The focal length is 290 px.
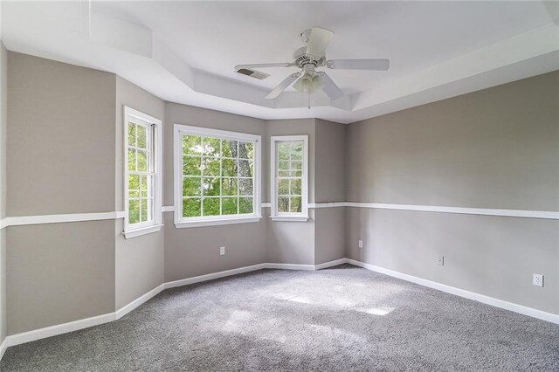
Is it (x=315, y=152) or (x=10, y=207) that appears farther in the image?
(x=315, y=152)

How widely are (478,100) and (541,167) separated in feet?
3.20

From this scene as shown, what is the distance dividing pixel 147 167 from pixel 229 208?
1.34 m

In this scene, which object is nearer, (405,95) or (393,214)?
(405,95)

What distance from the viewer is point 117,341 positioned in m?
2.44

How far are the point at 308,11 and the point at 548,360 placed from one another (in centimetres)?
322

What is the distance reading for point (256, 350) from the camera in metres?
2.30

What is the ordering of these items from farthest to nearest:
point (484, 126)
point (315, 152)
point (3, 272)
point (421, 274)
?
point (315, 152), point (421, 274), point (484, 126), point (3, 272)

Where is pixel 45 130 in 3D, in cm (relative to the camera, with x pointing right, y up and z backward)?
(-206, 49, -252)

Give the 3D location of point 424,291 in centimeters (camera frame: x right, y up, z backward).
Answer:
(183, -133, -362)

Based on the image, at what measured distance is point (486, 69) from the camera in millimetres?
2754

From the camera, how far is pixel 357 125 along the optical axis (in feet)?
15.9

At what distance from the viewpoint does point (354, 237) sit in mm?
4891

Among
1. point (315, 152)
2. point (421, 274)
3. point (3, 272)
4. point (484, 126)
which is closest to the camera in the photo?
point (3, 272)

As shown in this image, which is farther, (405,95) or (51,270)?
(405,95)

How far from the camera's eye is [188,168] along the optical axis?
399 centimetres

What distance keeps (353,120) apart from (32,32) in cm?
403

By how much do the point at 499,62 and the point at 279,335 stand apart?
126 inches

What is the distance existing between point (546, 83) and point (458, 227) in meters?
1.73

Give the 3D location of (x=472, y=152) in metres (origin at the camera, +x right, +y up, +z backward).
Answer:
(2.29, 0.40, -3.39)

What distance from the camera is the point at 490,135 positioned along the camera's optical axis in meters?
3.24

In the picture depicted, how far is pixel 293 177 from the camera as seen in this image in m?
4.70

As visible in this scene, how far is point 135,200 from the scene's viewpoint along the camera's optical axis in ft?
10.8
